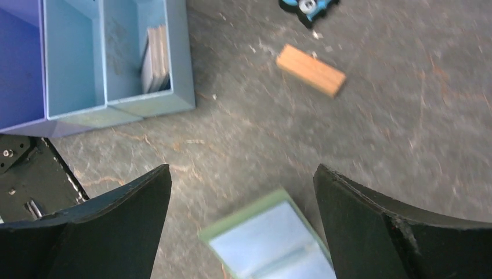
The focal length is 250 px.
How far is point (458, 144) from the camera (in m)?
0.253
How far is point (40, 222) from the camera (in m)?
0.066
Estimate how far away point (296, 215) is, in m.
0.245
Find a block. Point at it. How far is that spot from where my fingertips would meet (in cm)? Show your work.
Where the fingertips would meet: at (242, 168), depth: about 15.0 cm
Block: at (296, 62), depth: about 28.0 cm
Ahead = object depth - fingertip depth = 28.0 - 15.0 = 13.0 cm
Right of the fingertips: about 5.9 cm
Down from the fingertips: about -10.4 cm
Straight-line distance = sqrt(ahead^2 + right^2 + down^2) = sqrt(13.0^2 + 5.9^2 + (-10.4)^2) = 17.7 cm
